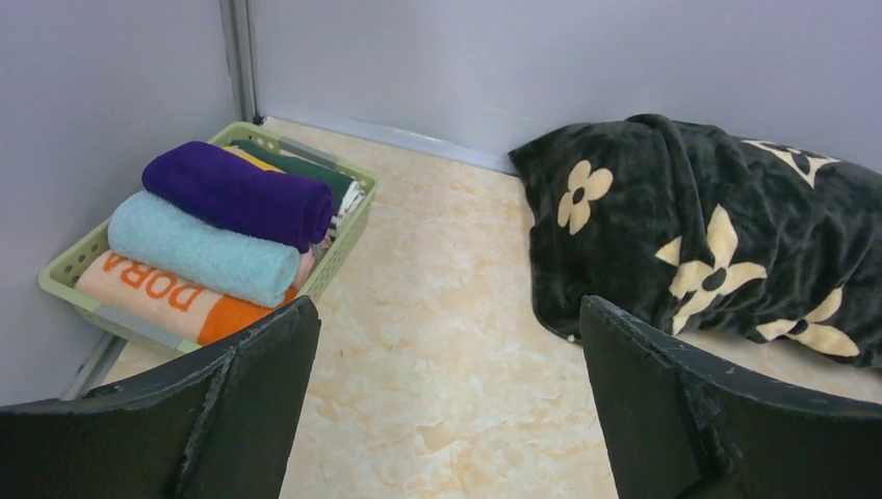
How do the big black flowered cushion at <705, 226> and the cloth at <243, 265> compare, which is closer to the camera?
cloth

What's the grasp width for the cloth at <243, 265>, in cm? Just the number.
5.1

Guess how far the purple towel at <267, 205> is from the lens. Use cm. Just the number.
40.7

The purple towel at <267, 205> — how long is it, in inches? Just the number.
6.7

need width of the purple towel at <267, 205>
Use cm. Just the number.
6.4

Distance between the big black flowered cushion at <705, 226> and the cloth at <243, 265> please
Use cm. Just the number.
51.3

